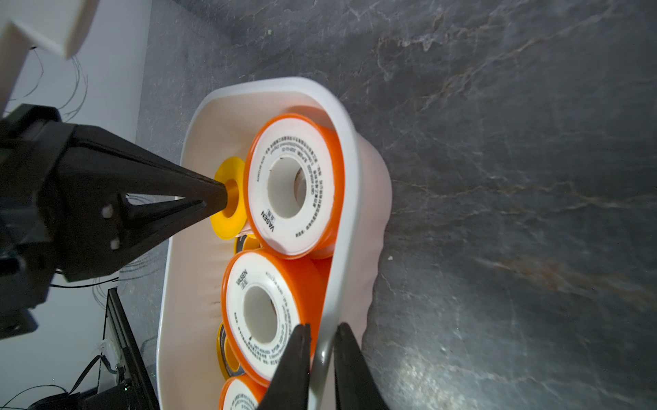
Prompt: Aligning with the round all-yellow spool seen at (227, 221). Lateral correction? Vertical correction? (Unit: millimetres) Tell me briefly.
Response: Go 71 mm left and 1 mm up.

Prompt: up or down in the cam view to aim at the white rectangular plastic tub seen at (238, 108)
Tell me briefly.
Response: That's a move up.

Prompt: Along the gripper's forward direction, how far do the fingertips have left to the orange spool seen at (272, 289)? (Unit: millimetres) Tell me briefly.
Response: Something like 30 mm.

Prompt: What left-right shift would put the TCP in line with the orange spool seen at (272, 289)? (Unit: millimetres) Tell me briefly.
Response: Around 28 mm left.

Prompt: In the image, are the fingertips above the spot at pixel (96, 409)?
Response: Yes.

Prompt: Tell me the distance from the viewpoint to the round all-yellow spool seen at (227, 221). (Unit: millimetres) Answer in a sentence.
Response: The round all-yellow spool seen at (227, 221) sits about 170 mm away.

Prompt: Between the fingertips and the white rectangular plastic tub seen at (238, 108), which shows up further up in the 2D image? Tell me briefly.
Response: The white rectangular plastic tub seen at (238, 108) is further up in the 2D image.

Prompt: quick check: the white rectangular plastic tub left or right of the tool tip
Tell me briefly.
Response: My answer: left.

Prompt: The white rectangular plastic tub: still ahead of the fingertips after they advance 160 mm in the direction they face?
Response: no

